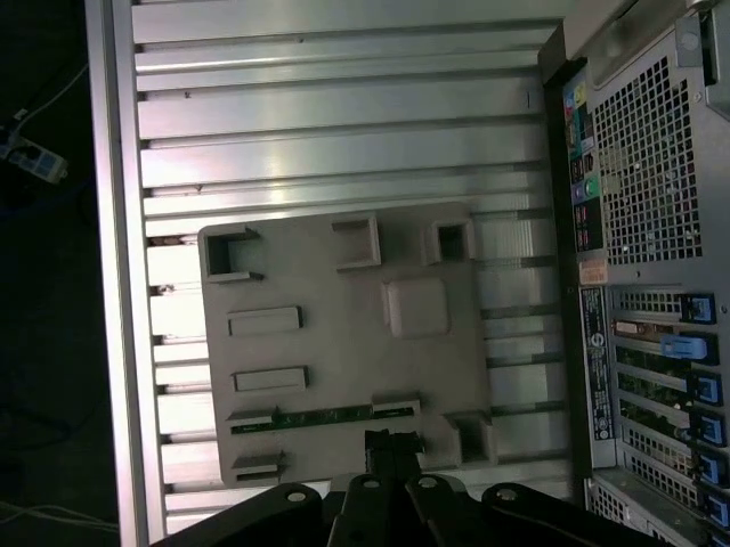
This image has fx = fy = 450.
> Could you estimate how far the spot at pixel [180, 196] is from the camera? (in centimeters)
36.2 cm
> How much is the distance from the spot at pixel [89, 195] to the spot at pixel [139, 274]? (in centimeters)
100.8 cm
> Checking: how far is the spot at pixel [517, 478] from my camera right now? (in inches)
14.4 in
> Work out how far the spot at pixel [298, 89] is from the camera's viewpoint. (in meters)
0.366 m
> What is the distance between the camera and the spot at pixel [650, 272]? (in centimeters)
26.5 cm
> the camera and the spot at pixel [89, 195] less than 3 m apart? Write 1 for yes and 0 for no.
1
